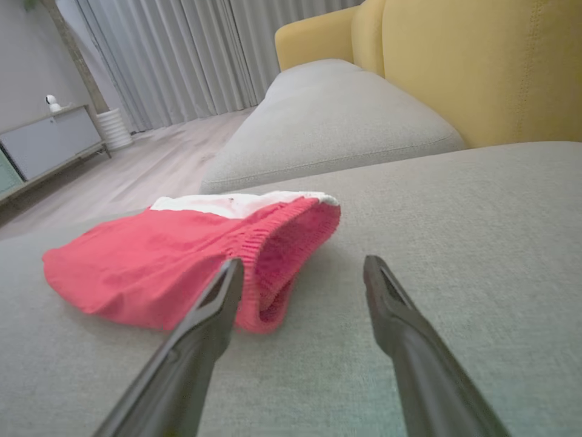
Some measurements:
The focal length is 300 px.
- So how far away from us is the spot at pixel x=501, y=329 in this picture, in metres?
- approximately 0.156 metres
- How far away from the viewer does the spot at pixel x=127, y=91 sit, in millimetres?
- approximately 3620 millimetres
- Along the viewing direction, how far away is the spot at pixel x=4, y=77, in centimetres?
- approximately 230.1 centimetres
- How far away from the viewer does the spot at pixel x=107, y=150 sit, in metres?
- approximately 2.859 metres
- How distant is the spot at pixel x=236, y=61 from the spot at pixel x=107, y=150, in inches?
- approximately 64.7 inches
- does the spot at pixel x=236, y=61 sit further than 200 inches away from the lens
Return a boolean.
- false
